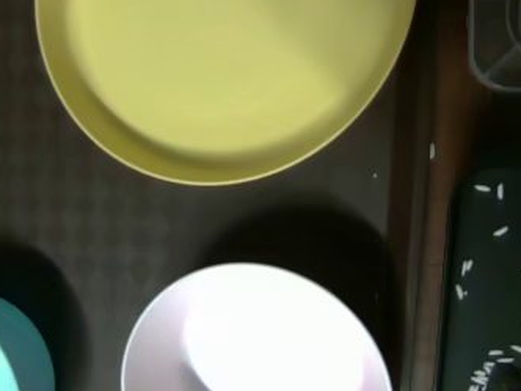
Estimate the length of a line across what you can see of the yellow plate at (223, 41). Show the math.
True span ≈ 17.1 cm
Edge pixels: (46, 62), (393, 62)
Span in pixels = 393 - 46 = 347 px
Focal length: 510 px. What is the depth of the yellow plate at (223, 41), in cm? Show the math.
Depth = focal length × true span / span in pixels = 510 × 17.1 / 347 = 25.1 cm
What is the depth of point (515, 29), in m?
0.218
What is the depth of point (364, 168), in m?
0.241
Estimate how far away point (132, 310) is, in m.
0.282
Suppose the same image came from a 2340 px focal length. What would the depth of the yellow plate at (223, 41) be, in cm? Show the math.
Depth = focal length × true span / span in pixels = 2340 × 17.1 / 347 = 115.3 cm
